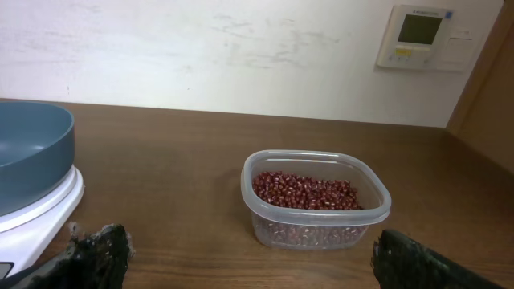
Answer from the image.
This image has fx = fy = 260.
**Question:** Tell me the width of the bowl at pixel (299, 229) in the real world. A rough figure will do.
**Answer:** Somewhere near 6 inches.

